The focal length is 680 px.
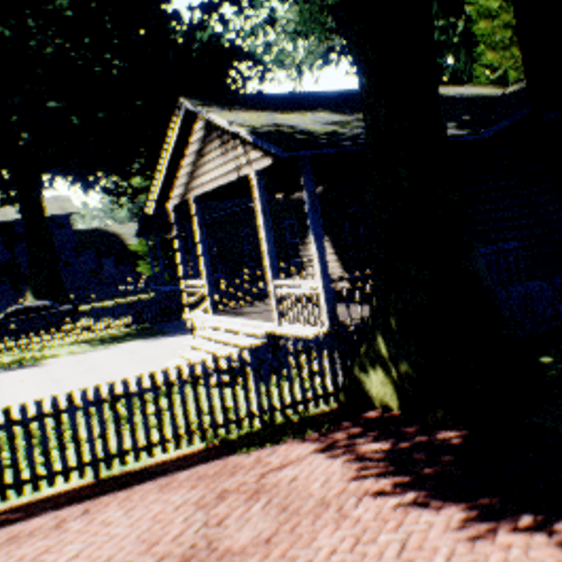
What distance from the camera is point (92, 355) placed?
2445cm

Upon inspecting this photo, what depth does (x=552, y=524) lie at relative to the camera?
6096 mm

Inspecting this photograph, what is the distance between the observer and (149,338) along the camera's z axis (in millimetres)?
26552

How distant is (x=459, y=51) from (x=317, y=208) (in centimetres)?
3978

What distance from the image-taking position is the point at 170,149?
18749 mm

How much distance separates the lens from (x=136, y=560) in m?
7.27

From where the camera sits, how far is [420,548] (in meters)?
6.22

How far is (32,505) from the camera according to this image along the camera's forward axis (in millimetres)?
9649

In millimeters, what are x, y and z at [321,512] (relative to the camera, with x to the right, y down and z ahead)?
(479, 2421, 7475)

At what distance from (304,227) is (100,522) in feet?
57.1

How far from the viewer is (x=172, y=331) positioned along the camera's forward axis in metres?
27.4

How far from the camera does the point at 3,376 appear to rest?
2301cm

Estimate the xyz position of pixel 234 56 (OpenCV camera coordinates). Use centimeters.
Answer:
(-274, -1422, 4204)

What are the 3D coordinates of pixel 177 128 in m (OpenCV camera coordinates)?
(-2.60, -4.06, 17.85)
